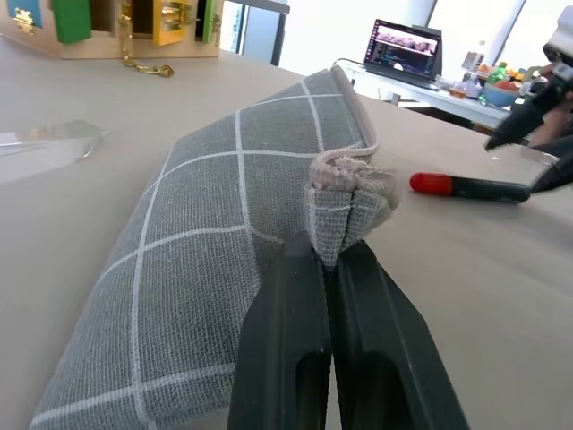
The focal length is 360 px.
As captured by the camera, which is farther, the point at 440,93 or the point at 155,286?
the point at 440,93

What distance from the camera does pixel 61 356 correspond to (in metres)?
0.10

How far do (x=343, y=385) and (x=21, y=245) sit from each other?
5.74 inches

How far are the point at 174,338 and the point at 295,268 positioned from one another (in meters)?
0.04

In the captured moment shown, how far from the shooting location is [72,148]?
0.23m

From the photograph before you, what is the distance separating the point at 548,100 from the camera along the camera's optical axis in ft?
0.99

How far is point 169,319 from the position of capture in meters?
0.09

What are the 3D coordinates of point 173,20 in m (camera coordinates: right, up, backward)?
(-0.162, 0.282, -0.501)

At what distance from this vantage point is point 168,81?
0.42 m

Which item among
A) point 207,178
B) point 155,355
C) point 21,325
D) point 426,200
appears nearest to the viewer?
point 155,355

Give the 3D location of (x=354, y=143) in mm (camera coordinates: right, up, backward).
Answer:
(27, 29, -142)

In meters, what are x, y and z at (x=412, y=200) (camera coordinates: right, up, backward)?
(0.099, 0.013, -0.277)

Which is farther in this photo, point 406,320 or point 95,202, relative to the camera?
point 95,202

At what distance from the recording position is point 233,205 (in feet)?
0.40

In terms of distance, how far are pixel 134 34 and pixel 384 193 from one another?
51.9cm

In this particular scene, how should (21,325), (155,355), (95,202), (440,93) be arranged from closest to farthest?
(155,355)
(21,325)
(95,202)
(440,93)

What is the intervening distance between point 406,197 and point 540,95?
0.16m

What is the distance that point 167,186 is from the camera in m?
0.15

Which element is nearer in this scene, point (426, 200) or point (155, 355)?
point (155, 355)

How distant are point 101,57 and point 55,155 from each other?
0.29 meters

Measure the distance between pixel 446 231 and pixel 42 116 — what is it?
30.4 cm

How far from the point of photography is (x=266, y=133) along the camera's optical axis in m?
0.16

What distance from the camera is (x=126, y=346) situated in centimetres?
9.2
